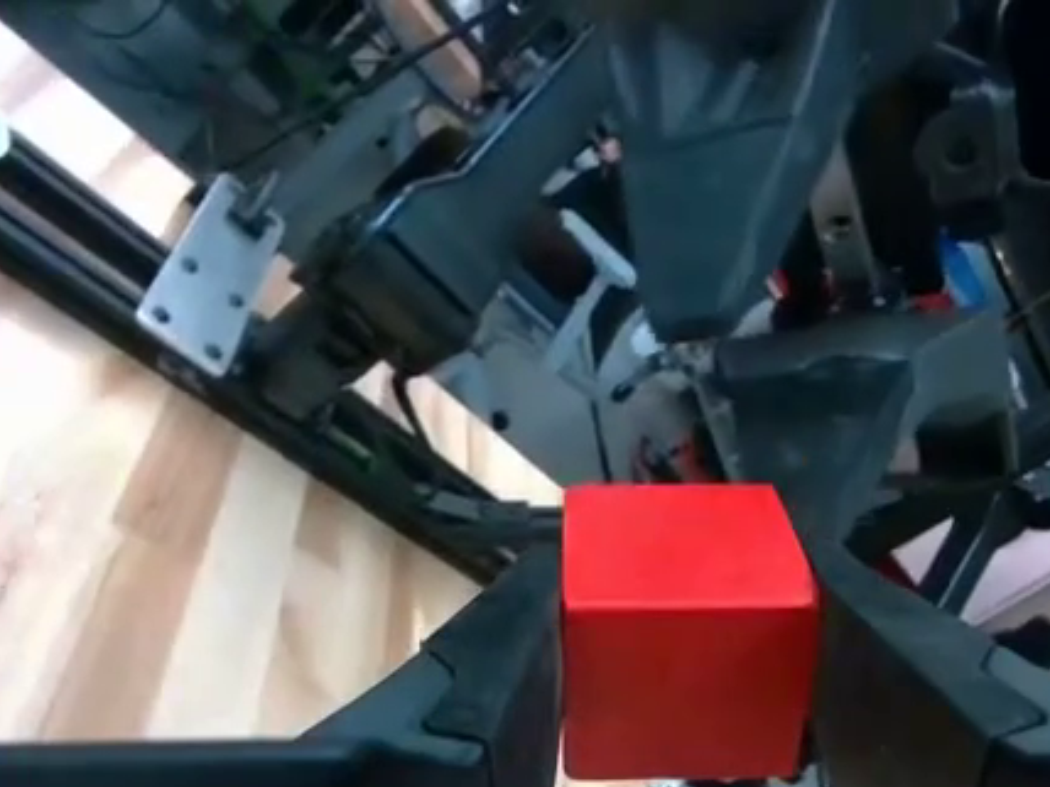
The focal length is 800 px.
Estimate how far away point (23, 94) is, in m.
0.440
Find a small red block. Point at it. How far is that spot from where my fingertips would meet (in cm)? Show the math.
Where the fingertips would meet: pixel (677, 587), depth ≈ 11.0 cm
Small red block: pixel (688, 623), depth ≈ 9.1 cm
Forward = object depth − fingertip depth = 9.1 − 11.0 = -1.9 cm
Right of the fingertips ≈ 0.0 cm
Down from the fingertips ≈ 0.1 cm
Straight-line distance = √(forward² + right² + down²) = √((-1.9)² + 0.0² + 0.1²) = 1.9 cm
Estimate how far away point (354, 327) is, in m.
0.416
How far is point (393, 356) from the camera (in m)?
0.424
